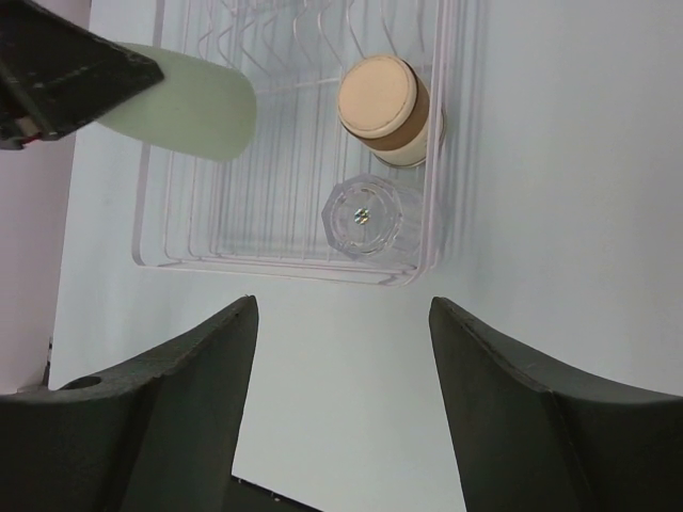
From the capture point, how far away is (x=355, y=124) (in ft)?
1.063

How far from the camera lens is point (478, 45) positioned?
38.9 cm

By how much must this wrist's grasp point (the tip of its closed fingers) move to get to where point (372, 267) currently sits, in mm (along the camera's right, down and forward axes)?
(27, -8, 262)

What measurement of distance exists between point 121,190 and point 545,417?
0.675m

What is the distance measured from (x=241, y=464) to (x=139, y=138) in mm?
377

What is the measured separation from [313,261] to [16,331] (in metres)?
0.583

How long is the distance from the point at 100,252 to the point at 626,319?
2.200 ft

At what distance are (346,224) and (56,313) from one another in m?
0.603

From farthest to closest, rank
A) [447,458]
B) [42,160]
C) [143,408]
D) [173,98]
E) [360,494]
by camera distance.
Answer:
[42,160]
[360,494]
[447,458]
[173,98]
[143,408]

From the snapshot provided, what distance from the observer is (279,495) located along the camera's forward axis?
45.6cm

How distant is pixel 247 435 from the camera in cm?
48.1

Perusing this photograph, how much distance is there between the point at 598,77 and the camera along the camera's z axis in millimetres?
342

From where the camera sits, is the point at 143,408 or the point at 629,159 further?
the point at 629,159

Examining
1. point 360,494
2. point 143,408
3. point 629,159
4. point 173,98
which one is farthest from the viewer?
point 360,494

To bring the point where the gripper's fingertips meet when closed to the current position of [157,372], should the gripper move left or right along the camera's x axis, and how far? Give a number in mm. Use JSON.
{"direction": "left", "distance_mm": 36}

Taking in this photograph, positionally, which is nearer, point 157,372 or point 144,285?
point 157,372

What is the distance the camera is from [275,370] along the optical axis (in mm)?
469

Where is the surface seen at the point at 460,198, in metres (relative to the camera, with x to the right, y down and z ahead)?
(0.106, -0.056, 0.388)

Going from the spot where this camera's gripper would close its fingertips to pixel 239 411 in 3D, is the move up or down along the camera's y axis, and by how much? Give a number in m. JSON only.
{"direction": "down", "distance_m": 0.029}

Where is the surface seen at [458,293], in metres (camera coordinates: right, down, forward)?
(0.103, 0.032, 0.383)

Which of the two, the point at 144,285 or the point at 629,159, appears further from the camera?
the point at 144,285

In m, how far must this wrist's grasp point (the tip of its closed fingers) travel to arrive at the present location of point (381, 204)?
0.174

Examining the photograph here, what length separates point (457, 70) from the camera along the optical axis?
397 mm

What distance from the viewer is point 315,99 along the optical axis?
469mm

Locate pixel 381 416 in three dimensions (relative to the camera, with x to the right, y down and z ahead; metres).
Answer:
(0.035, 0.155, 0.408)

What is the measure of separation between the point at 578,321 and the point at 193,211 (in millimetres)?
455

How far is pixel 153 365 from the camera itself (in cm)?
8.7
